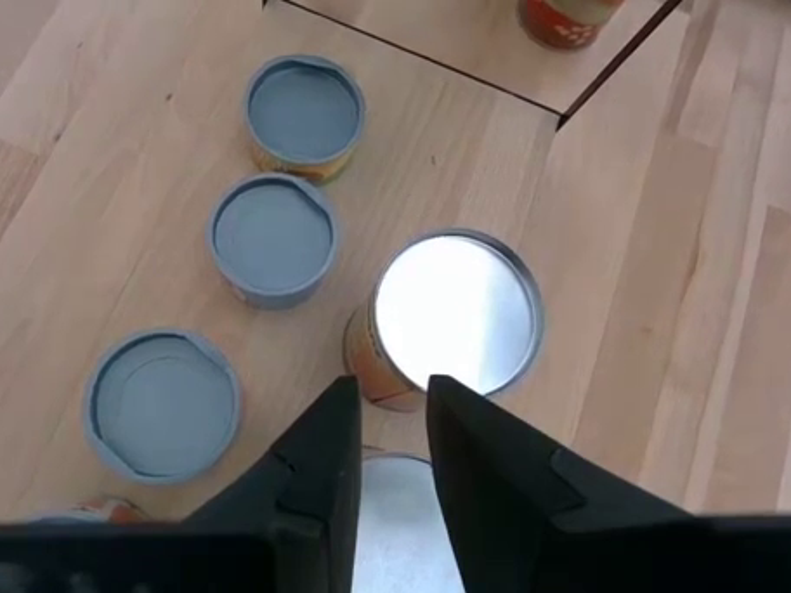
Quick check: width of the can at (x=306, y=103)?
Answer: 63 mm
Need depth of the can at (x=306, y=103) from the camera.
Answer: 302 mm
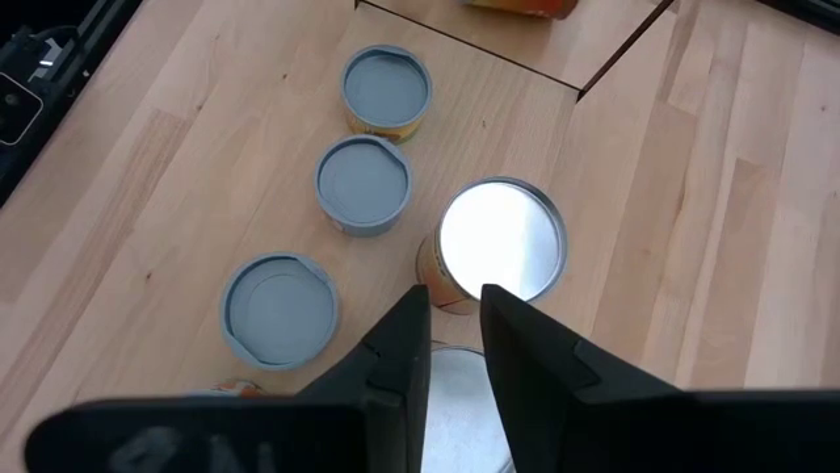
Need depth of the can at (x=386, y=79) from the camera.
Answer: 304 mm
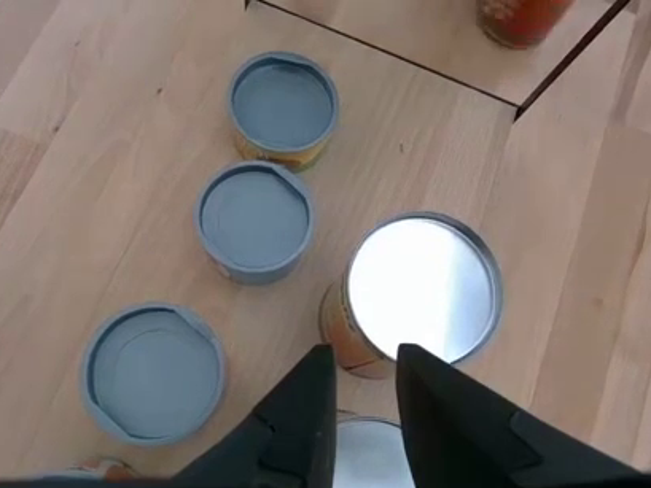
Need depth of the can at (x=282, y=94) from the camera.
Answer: 302 mm
